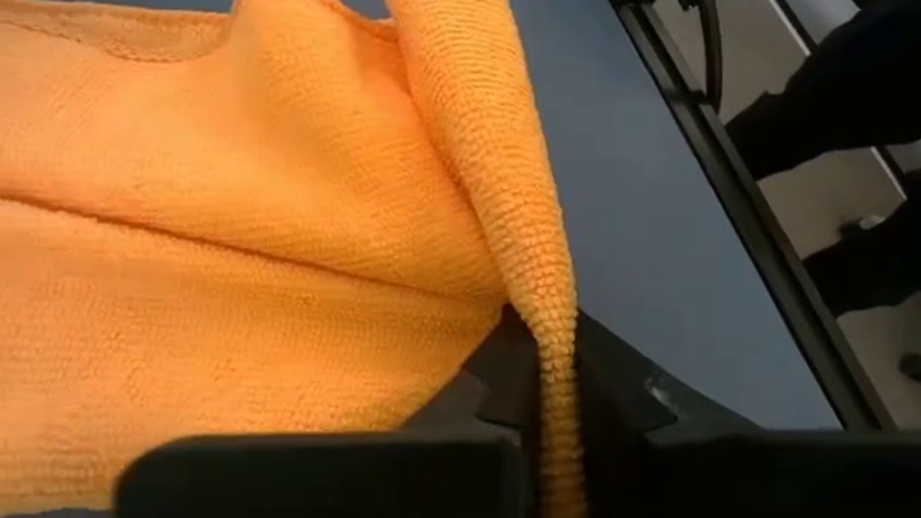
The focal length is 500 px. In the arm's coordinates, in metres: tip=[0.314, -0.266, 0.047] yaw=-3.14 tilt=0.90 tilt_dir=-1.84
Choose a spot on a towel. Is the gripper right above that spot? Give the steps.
Towel: pixel (534, 324)
Going straight down, the gripper lands at: (492, 375)
Error right in the image ≈ -0.009 m, ignoring height (the point only appears right of the landing spot because of the viewpoint)
Error up in the image ≈ -0.006 m, ignoring height (the point only appears above the landing spot because of the viewpoint)
Image right, in the arm's axes = (cos(yaw), sin(yaw)) = (cos(-3.14), sin(-3.14)) = (-1.000, -0.002)
Image up, in the arm's axes = (-sin(yaw), cos(yaw)) = (0.002, -1.000)
Move = error right × image right + error up × image up = -0.009 × (-1.000, -0.002) + (-0.006) × (0.002, -1.000) = (0.009, 0.006) m
New position = tip + move = (0.314, -0.266) + (0.009, 0.006) = (0.323, -0.260) m
Distance to move = √(0.009² + 0.006²) = 0.011 m
Lined up (within 0.02 m)? 0.011 < 0.02, so yes
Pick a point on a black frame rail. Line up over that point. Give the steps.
Black frame rail: pixel (729, 162)
Going straight down, the gripper lands at: (492, 375)
Error right in the image ≈ 0.097 m
Error up in the image ≈ 0.091 m
Image right, in the arm's axes = (cos(yaw), sin(yaw)) = (cos(-3.14), sin(-3.14)) = (-1.000, -0.002)
Image up, in the arm's axes = (-sin(yaw), cos(yaw)) = (0.002, -1.000)
Move = error right × image right + error up × image up = 0.097 × (-1.000, -0.002) + 0.091 × (0.002, -1.000) = (-0.097, -0.091) m
New position = tip + move = (0.314, -0.266) + (-0.097, -0.091) = (0.217, -0.357) m
Distance to move = √((-0.097)² + (-0.091)²) = 0.133 m
Lined up to begin with (within 0.02 m)? 0.133 ≥ 0.02, so no
